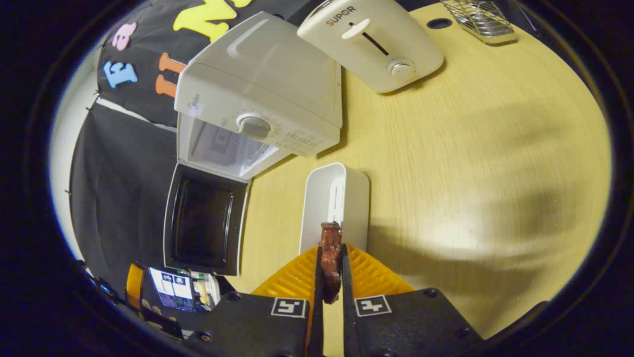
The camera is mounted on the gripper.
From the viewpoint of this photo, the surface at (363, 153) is 0.264 meters away.
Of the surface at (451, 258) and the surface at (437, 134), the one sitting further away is the surface at (437, 134).
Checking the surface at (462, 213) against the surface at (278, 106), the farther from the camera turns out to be the surface at (278, 106).
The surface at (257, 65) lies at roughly 0.188 meters from the camera.
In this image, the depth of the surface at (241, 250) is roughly 0.511 meters.
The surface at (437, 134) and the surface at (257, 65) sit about 0.240 meters from each other.
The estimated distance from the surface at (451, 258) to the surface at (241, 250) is 0.552 meters.
